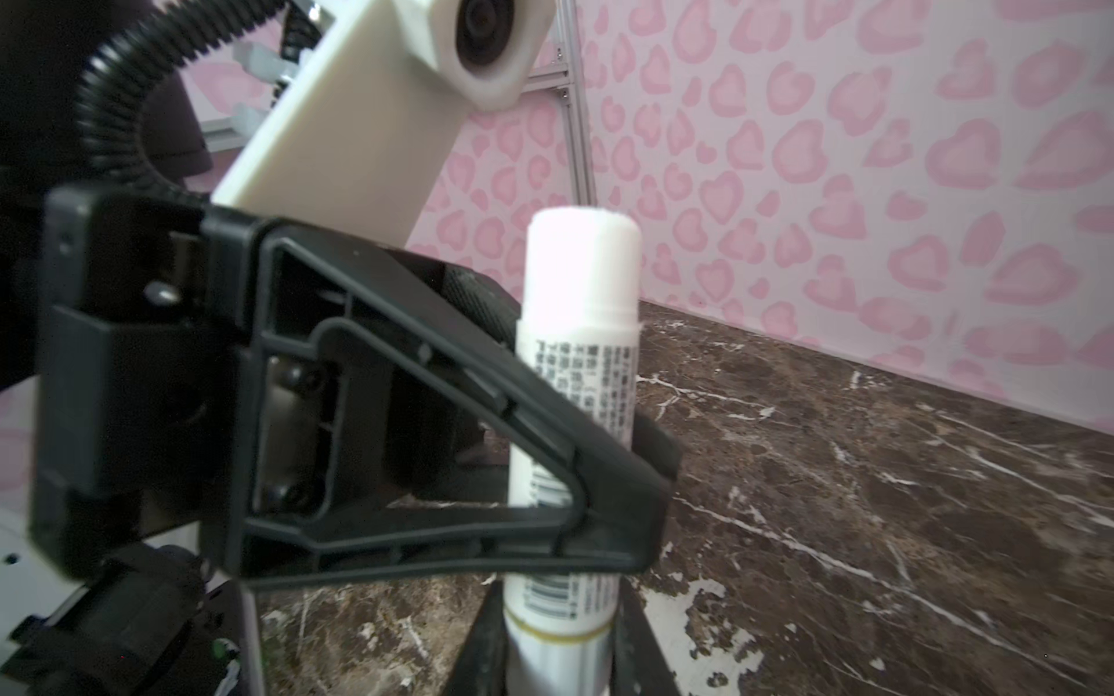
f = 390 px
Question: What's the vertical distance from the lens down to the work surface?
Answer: 35.1 cm.

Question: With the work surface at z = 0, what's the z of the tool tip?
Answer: 26.1 cm.

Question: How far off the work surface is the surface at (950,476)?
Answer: 0.0 cm.

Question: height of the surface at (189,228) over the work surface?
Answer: 34.4 cm.

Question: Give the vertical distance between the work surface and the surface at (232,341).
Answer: 32.6 cm.

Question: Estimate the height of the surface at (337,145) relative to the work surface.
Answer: 35.1 cm.

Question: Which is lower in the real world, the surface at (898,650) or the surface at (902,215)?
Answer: The surface at (898,650).

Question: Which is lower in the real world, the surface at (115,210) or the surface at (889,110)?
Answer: The surface at (889,110).

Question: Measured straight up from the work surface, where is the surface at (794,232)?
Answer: 14.1 cm.

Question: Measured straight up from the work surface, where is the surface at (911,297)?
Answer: 8.0 cm.

